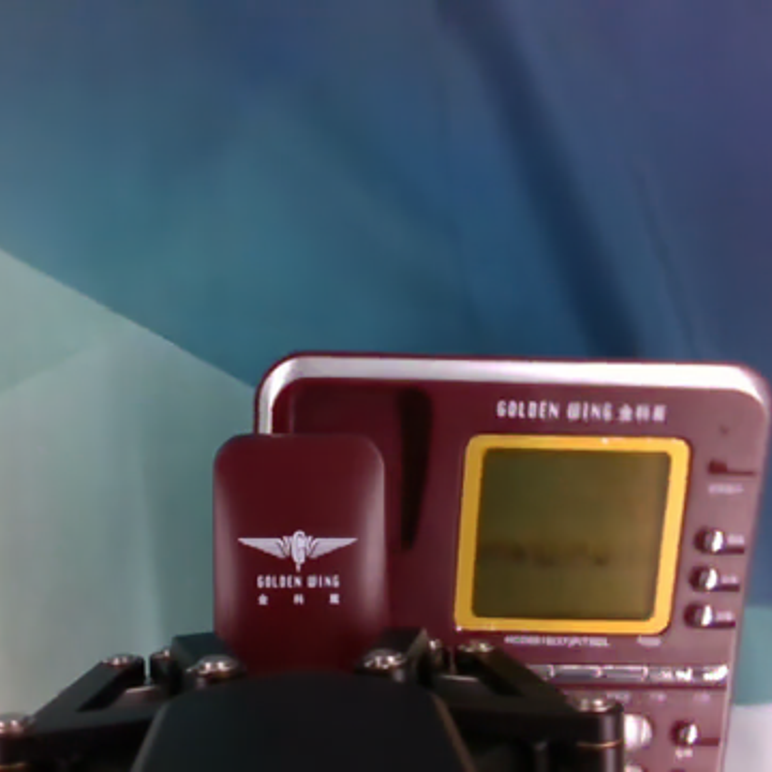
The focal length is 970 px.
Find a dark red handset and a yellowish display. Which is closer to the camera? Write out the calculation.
Dark red handset: pixel (320, 492), depth ≈ 17.3 cm
Yellowish display: pixel (571, 511), depth ≈ 31.5 cm
Compare the depths: 17.3 < 31.5
Answer: dark red handset
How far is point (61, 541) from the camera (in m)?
0.364
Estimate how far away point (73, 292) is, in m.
0.365
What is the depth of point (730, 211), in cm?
38.5
